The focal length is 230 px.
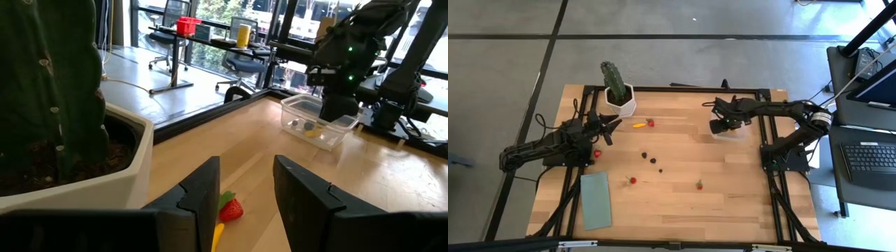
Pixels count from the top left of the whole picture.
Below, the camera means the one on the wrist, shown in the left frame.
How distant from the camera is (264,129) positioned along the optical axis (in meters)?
0.565

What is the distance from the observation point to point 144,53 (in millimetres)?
4796

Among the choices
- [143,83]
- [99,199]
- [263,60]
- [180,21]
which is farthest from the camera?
[143,83]

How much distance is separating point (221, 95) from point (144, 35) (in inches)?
91.64

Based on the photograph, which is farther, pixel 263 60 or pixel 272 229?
pixel 263 60

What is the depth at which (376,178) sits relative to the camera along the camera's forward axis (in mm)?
451

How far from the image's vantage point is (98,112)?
0.146 meters

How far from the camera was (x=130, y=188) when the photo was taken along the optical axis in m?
0.142

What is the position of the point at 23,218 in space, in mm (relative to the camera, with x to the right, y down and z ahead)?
(-31, 14, 35)

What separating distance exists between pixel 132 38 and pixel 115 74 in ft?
5.308

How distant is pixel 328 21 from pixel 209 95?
7.653ft

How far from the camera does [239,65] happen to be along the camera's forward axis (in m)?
3.310

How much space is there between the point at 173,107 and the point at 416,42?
2484mm

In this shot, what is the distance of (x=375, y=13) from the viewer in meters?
0.431

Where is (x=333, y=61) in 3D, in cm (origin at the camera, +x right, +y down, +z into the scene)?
(21.0, -12.9, 43.9)

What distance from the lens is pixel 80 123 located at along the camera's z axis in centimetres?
14.3

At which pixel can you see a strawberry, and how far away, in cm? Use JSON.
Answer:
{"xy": [231, 209], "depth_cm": 29.1}
